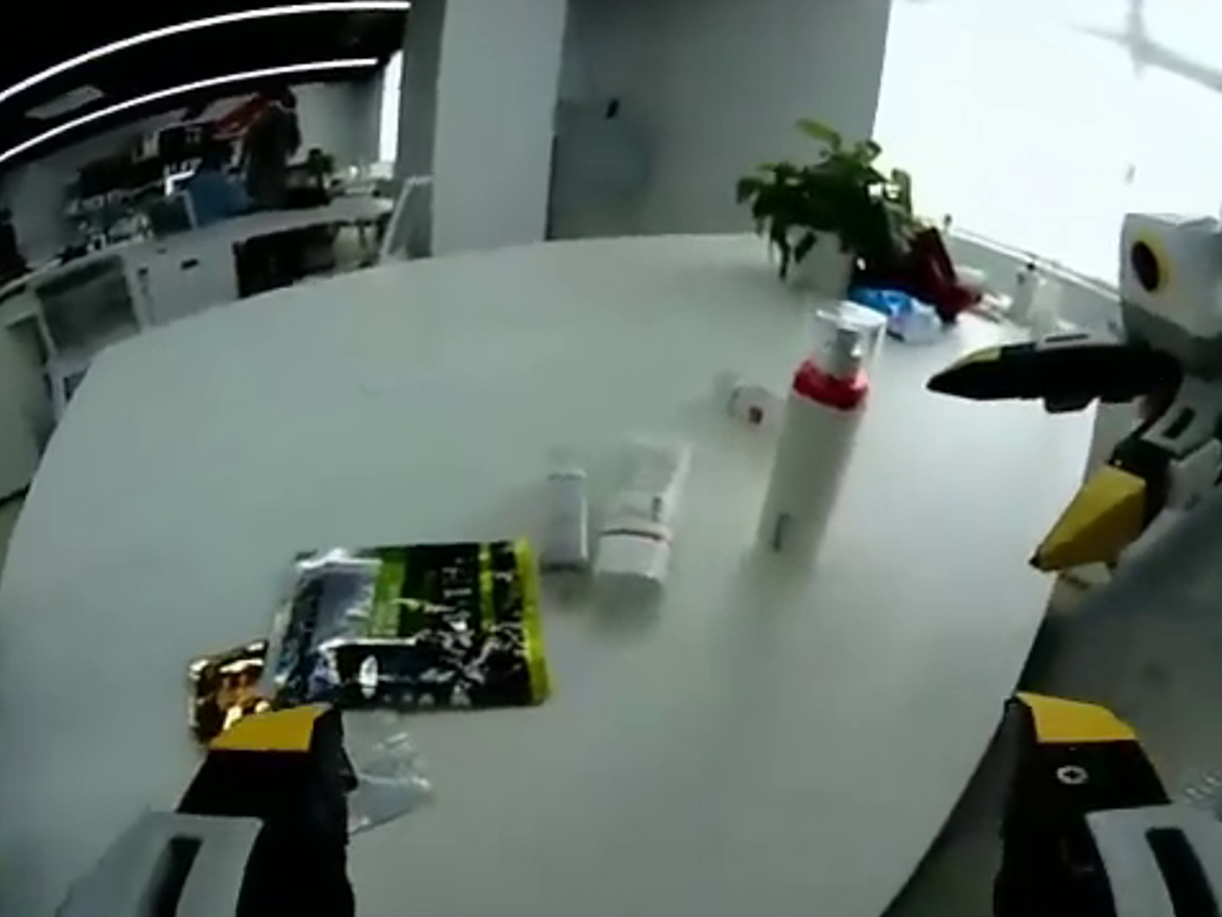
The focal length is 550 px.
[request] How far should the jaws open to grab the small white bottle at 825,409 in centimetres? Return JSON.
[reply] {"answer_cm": 4.0}
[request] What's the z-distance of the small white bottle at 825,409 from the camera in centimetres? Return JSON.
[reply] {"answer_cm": 28.0}
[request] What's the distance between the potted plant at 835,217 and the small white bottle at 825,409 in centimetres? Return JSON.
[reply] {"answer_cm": 81.2}
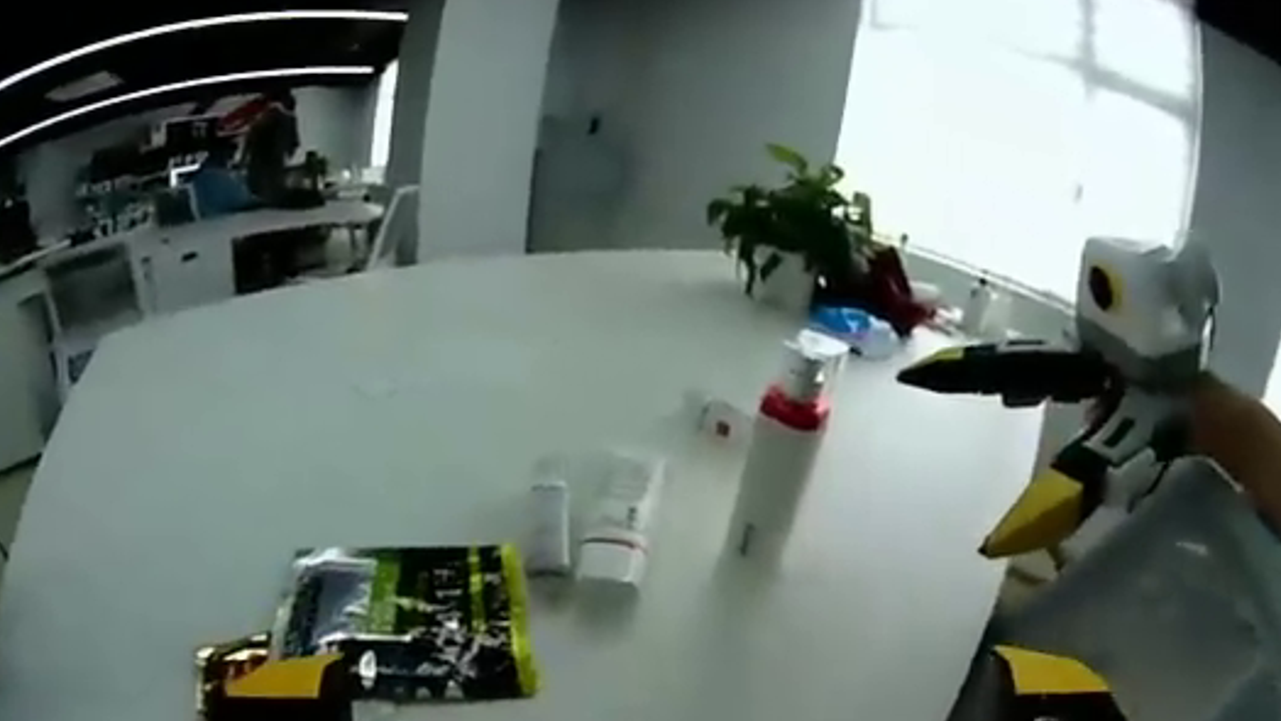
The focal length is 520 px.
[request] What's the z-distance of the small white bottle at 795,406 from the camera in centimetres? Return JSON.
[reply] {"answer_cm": 29.5}
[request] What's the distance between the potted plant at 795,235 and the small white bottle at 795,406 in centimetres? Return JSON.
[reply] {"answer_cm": 80.6}
